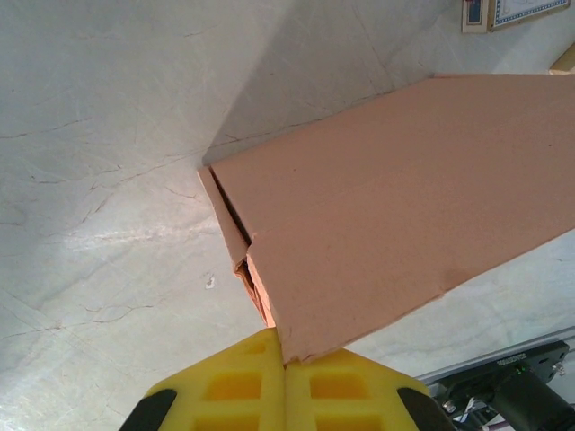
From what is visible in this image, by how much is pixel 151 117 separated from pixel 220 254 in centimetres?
8.9

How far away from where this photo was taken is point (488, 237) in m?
0.09

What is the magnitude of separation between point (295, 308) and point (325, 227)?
29 mm

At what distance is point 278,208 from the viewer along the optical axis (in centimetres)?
11.7

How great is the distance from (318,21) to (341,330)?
0.520 ft

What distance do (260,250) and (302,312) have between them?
2.6cm

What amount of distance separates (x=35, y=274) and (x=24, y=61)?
10.5cm

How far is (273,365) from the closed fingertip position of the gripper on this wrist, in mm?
23

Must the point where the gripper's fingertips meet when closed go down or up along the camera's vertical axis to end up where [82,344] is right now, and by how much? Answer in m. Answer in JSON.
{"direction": "down", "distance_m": 0.042}

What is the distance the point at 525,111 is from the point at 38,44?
190 mm

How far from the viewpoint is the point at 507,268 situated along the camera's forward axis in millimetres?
333

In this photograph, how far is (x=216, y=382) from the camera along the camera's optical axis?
69 mm

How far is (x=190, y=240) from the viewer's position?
205 millimetres

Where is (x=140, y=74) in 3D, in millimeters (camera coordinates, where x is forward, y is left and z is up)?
(160, 65, 65)

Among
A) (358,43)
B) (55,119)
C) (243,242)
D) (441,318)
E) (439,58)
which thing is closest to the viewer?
(243,242)

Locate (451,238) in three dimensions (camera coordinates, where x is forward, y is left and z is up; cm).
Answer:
(8.9, -4.3, -0.6)

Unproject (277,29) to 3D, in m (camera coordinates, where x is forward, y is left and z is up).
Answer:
(0.171, 0.003, 0.092)

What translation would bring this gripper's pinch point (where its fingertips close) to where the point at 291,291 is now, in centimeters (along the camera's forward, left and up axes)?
(-0.8, -0.1, 1.7)

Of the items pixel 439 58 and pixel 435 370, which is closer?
pixel 439 58

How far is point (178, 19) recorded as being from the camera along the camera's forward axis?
15.5 cm

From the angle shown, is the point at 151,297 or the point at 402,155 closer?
the point at 402,155

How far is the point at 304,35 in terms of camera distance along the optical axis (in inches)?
6.95

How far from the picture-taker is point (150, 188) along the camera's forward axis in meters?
0.18

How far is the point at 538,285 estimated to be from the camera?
367 millimetres

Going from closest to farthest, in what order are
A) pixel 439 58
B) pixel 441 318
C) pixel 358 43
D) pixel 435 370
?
pixel 358 43
pixel 439 58
pixel 441 318
pixel 435 370

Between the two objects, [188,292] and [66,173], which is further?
[188,292]

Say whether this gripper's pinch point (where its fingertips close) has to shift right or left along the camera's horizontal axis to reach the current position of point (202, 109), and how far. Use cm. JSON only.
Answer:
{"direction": "left", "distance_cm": 4.1}
